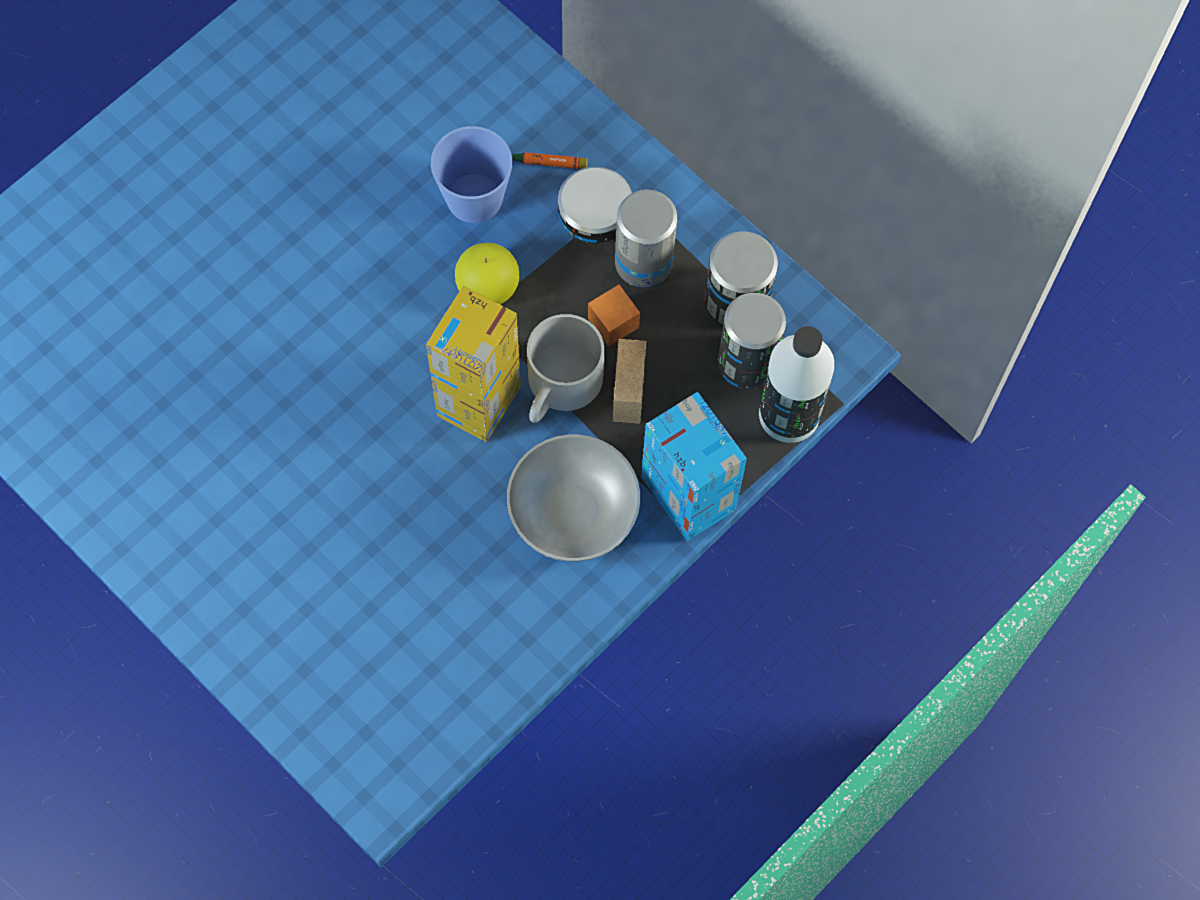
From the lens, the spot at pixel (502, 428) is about 249 cm away.
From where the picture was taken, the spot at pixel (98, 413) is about 249 cm away.
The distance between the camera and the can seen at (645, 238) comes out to 244 cm.
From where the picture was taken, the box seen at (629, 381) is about 244 cm away.
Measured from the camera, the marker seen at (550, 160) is 259 cm away.
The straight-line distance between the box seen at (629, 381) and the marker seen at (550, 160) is 31 cm.
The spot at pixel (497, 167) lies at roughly 256 cm from the camera.
